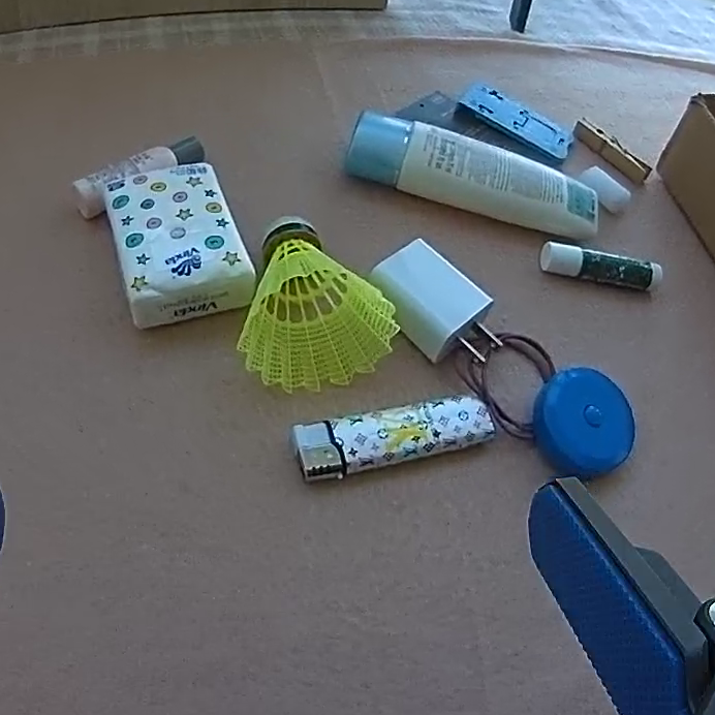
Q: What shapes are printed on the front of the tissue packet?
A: Colourful stars and circles
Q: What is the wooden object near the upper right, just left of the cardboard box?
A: A clothespin
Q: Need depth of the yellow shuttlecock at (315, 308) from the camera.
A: approximately 0.24 m
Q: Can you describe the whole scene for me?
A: Various small personal and household items are scattered on a pinkish-brown cloth surface, including toiletries, a packet of tissues, a shuttlecock and a plug-in charger. Parts of cardboard boxes show at the top left and right edges, and a blue-padded gripper finger reaches in at the lower right.
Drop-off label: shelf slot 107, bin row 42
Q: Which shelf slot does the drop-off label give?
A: Slot 107
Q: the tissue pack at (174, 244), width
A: approximately 0.05 m
